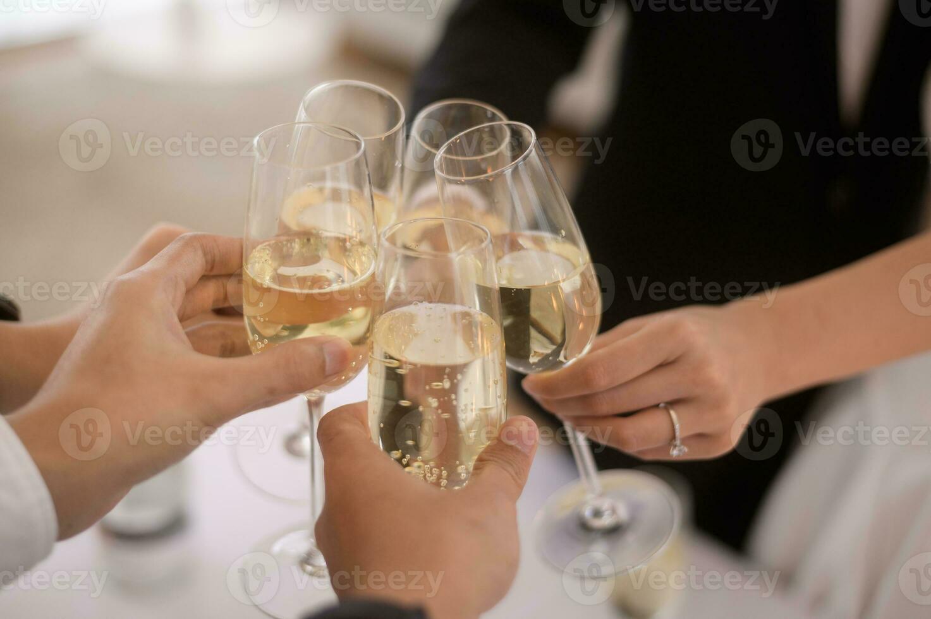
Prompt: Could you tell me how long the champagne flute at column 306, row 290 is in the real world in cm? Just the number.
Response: 20.5

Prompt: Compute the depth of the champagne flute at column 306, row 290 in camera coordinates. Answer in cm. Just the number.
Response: 53.4

